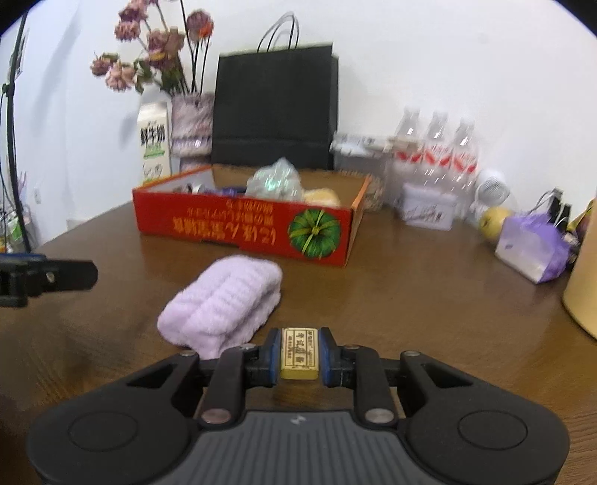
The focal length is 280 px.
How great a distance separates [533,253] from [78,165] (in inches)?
54.47

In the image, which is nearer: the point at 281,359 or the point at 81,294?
the point at 281,359

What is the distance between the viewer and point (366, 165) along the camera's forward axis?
0.473 meters

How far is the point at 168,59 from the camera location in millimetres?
381

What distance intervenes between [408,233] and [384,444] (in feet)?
1.371

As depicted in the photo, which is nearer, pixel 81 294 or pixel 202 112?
pixel 81 294

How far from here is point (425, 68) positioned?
0.425m

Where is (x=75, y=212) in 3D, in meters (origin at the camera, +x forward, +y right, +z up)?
(0.914, -0.995, 0.254)

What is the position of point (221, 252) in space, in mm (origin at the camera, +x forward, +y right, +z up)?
(327, -94, 20)

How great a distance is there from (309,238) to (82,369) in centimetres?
25.3

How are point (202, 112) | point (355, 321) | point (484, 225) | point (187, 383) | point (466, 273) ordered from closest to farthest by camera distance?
1. point (187, 383)
2. point (355, 321)
3. point (466, 273)
4. point (484, 225)
5. point (202, 112)

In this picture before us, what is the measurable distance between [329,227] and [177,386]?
0.792ft

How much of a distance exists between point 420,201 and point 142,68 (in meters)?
0.683

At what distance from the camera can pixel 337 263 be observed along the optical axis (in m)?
0.305

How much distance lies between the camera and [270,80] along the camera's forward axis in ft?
1.428

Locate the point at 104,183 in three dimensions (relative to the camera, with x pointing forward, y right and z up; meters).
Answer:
(0.796, -0.711, 0.313)

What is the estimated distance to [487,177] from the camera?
1.451 ft

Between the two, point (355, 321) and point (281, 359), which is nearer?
point (281, 359)

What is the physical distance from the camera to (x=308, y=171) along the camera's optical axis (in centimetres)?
48.4

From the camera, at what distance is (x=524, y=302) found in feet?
0.828

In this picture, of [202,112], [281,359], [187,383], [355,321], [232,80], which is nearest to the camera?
[187,383]

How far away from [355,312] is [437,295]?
0.100 metres

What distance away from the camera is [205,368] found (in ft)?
0.287
